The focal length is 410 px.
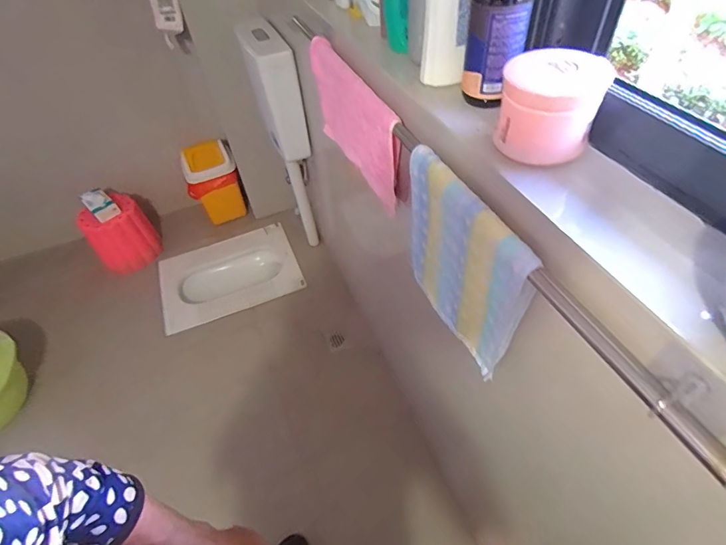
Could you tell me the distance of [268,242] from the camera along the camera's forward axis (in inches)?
75.80

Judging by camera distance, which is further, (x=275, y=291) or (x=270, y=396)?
(x=275, y=291)

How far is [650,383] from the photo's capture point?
0.35 m

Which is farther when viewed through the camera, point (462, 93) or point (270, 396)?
point (270, 396)

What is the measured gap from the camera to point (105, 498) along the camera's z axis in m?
0.37

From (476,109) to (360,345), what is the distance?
1.08 meters

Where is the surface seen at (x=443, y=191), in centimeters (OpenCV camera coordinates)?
(10.2, -10.3, 52.4)

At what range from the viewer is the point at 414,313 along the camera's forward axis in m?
1.48

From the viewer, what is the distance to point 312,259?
1824 millimetres

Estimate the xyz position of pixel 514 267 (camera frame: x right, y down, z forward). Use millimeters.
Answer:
(155, -5, 418)

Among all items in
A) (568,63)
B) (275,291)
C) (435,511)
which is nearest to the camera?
(568,63)

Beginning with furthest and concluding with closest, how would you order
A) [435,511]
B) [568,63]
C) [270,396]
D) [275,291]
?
[275,291] → [270,396] → [435,511] → [568,63]

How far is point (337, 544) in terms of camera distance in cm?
117.7

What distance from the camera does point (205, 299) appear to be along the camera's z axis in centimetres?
174.7

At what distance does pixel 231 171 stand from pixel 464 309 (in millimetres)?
1536

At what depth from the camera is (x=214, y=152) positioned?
1.83 metres

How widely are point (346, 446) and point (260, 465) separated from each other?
281 millimetres

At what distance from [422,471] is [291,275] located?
0.93 m

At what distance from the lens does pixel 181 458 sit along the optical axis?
4.299 ft

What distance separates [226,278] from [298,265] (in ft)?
1.06

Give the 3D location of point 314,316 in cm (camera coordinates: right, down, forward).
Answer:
(-18.8, 17.0, 159.9)

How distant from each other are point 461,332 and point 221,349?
1.18m

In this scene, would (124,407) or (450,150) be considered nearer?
(450,150)
